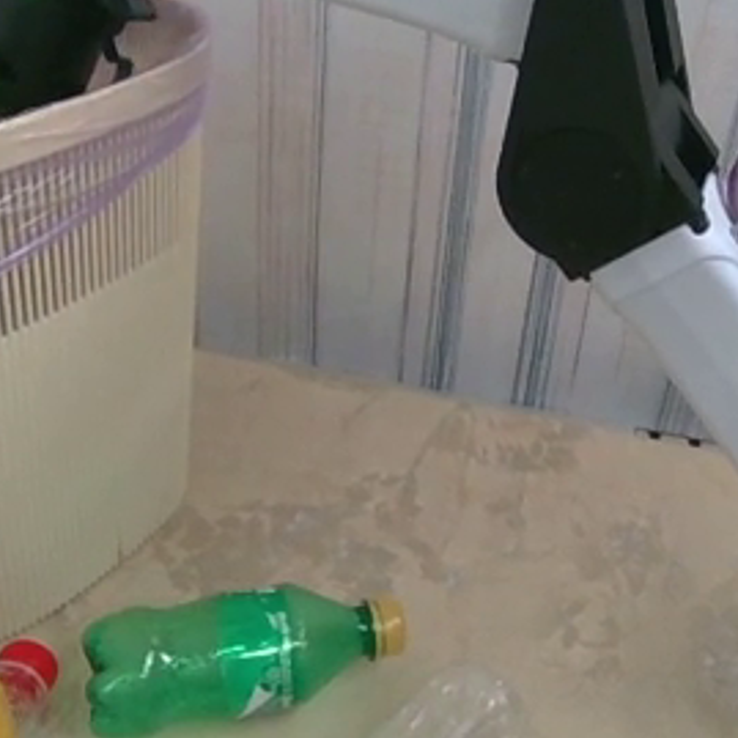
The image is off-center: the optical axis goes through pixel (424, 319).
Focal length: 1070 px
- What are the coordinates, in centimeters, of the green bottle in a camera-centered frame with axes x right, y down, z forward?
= [-9.1, 16.2, 51.8]
